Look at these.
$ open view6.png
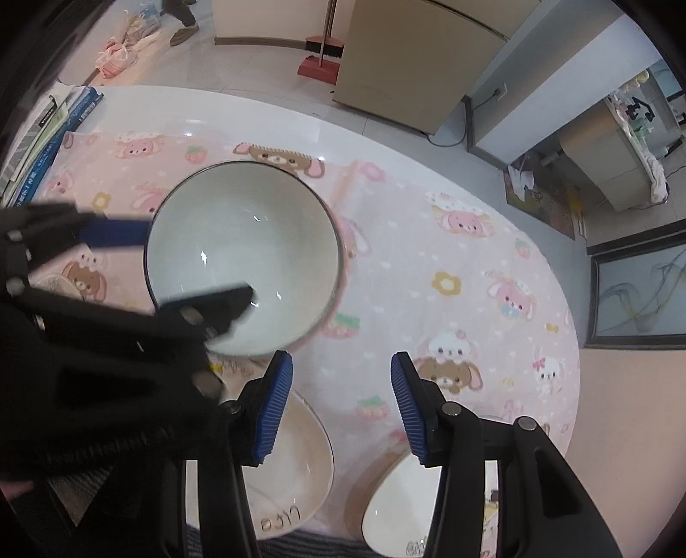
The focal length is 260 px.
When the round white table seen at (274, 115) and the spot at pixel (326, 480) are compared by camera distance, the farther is the round white table seen at (274, 115).
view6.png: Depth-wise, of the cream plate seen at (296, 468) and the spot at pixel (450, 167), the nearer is the cream plate seen at (296, 468).
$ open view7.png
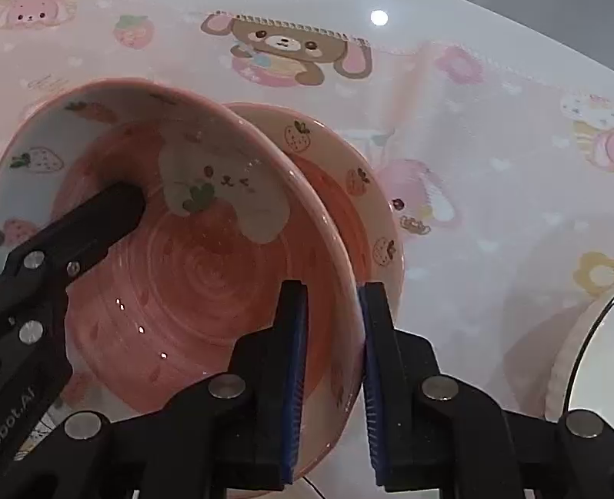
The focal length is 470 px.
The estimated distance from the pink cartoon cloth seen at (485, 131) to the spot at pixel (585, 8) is 112 centimeters.
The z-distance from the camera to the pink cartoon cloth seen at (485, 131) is 22 centimeters.
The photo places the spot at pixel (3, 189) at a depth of 12 centimeters.
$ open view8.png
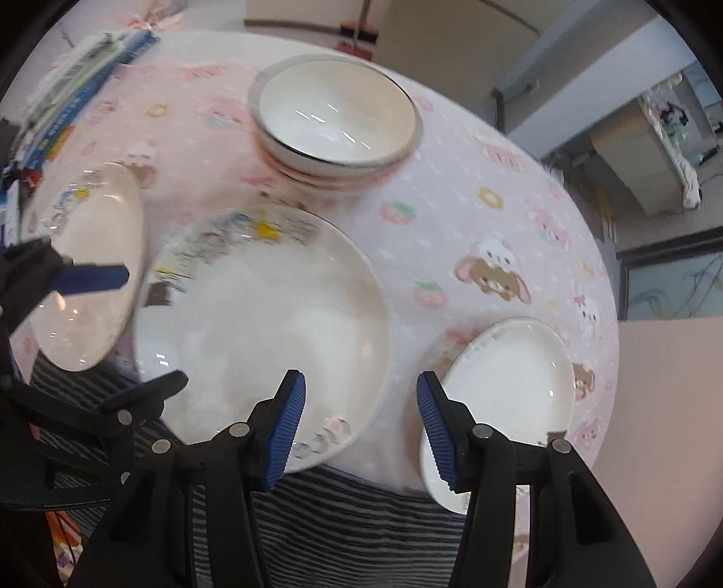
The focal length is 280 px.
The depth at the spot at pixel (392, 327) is 20 centimeters.
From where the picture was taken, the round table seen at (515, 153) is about 29 centimeters away.
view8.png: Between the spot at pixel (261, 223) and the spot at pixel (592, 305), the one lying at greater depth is the spot at pixel (592, 305).
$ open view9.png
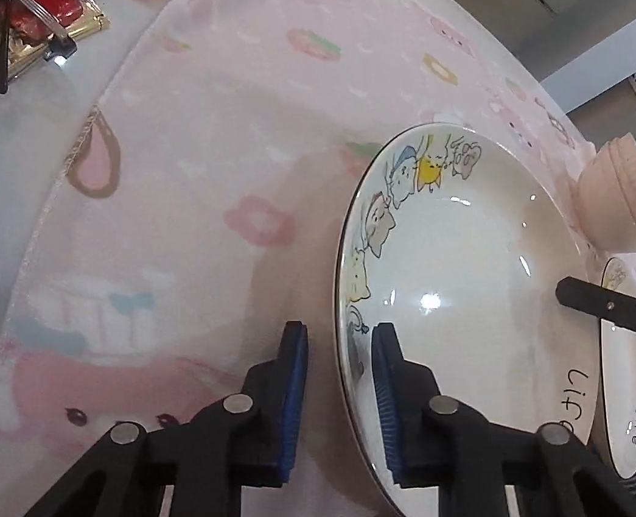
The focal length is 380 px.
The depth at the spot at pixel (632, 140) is 24 centimeters.
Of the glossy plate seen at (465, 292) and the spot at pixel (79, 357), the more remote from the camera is the glossy plate seen at (465, 292).
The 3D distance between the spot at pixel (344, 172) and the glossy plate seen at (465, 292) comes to 8 centimeters.
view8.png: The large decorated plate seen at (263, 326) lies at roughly 21 centimeters from the camera.
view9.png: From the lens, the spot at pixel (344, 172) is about 16 centimeters away.
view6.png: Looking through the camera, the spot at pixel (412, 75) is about 76 centimeters away.
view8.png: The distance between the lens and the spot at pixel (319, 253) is 21 centimeters.
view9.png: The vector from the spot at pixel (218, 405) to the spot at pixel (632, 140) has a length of 38 centimeters.
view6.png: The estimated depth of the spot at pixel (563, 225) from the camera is 127 centimeters.
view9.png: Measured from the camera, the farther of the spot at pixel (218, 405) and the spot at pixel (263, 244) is the spot at pixel (263, 244).
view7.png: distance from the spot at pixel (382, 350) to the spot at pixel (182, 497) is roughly 5 centimeters
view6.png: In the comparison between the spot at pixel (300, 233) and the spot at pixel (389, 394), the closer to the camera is the spot at pixel (300, 233).
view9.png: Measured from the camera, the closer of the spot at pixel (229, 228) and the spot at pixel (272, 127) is the spot at pixel (229, 228).
